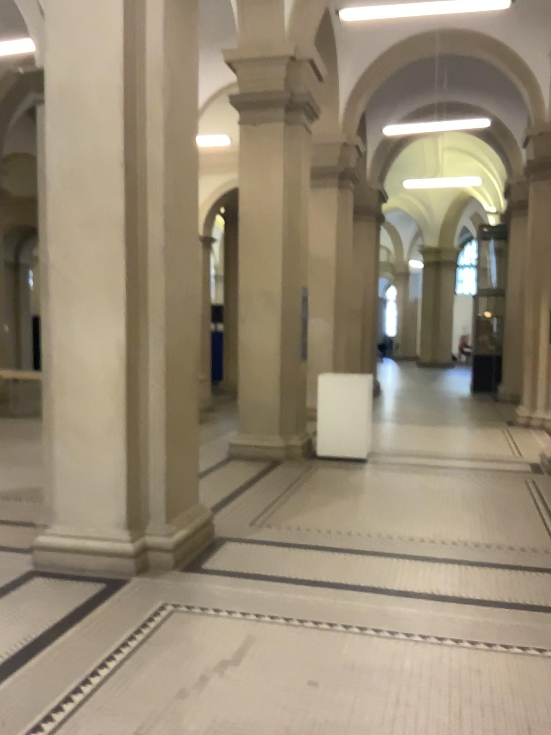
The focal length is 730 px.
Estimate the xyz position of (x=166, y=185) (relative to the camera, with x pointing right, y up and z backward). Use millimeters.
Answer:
(-694, 1152, -4650)

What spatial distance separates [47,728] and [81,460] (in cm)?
208

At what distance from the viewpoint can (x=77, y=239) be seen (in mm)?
4581

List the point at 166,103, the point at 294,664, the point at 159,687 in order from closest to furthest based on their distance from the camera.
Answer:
the point at 159,687 < the point at 294,664 < the point at 166,103

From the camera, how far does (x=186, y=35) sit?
186 inches

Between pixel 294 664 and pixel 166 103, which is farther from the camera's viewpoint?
pixel 166 103

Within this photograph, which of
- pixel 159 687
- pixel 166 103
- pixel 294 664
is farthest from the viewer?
pixel 166 103

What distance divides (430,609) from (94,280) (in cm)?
281

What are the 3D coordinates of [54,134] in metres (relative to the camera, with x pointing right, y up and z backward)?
(-1.38, 1.45, -4.56)

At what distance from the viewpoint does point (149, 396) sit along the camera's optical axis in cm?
470

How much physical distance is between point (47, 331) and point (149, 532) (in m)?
1.45

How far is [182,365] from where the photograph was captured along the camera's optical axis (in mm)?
4749

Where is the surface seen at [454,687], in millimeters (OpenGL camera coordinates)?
(785, -1405, -3204)

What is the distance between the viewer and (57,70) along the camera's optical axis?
15.0 feet

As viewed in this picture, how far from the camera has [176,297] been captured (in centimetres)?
469

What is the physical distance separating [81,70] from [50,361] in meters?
1.83

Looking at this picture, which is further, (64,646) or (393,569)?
(393,569)

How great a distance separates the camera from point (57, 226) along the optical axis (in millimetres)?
4594

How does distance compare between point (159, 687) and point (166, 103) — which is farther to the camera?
point (166, 103)

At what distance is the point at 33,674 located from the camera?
324cm

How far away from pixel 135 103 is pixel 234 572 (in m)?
3.02

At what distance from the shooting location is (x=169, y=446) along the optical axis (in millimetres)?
4778

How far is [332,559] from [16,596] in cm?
202
